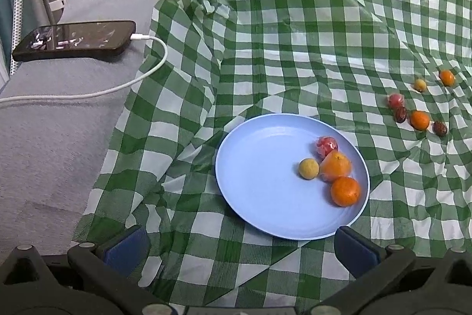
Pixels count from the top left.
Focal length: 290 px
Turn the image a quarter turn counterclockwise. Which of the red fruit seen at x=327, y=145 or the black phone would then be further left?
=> The black phone
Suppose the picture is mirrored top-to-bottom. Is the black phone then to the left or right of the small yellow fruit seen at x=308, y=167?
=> Left
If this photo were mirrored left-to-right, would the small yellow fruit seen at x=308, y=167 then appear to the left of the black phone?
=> Yes
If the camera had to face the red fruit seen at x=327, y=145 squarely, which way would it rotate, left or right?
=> Right
